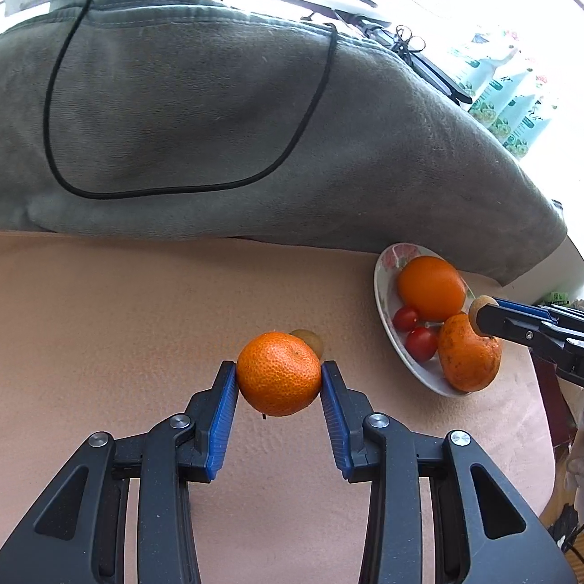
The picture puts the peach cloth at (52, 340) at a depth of 15.0 centimeters.
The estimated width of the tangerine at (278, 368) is 3.3 centimeters.
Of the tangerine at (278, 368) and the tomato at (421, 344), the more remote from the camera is the tomato.
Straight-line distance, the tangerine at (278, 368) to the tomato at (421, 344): 18.1 centimeters.
